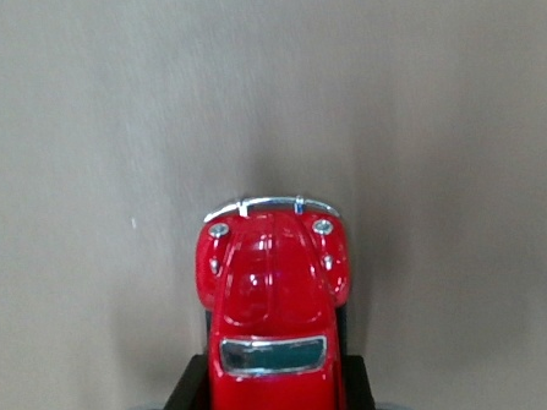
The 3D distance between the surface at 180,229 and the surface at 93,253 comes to 29 mm.
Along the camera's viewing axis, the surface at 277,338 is 134 mm out.
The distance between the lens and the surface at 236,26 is 144 mm.
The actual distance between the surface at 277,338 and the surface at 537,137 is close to 104 mm.
